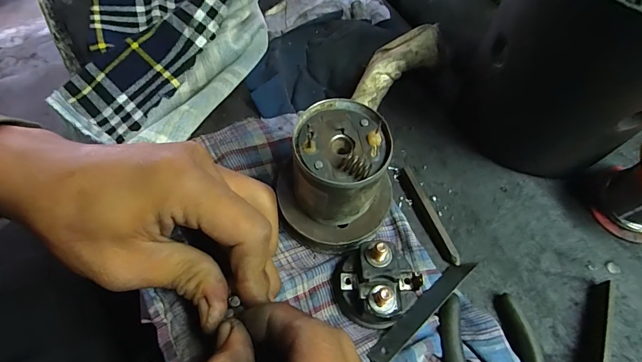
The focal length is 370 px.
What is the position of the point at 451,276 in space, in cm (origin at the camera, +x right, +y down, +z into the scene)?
(8.0, 5.9, 22.8)

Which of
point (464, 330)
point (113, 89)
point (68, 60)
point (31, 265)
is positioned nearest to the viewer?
point (464, 330)

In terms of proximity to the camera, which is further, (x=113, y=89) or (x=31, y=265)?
(x=31, y=265)

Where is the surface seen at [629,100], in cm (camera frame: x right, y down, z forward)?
(15.2, -4.0, 18.7)

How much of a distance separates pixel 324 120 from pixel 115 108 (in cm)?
16.7

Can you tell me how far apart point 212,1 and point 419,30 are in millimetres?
149

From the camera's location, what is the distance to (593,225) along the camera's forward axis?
24.6 cm

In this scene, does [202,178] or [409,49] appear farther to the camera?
[409,49]

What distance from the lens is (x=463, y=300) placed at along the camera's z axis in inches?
8.69

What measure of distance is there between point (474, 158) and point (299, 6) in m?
0.200

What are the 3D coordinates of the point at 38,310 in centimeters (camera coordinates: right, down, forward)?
(-28.8, 13.2, 37.5)

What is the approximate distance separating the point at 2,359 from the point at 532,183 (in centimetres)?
47.9

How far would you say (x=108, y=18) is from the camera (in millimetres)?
318

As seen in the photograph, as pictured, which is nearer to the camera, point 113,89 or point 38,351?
point 113,89

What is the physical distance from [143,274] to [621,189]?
29.3 cm

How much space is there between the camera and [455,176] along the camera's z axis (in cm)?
26.5

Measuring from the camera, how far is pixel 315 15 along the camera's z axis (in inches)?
12.58

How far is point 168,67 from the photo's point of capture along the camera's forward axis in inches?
10.71

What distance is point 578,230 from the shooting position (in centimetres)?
24.5

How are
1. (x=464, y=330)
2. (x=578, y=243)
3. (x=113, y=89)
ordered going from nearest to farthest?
(x=464, y=330)
(x=578, y=243)
(x=113, y=89)

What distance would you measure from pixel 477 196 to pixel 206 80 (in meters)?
0.211

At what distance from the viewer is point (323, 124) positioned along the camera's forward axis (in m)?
0.196

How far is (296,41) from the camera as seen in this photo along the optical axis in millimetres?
312
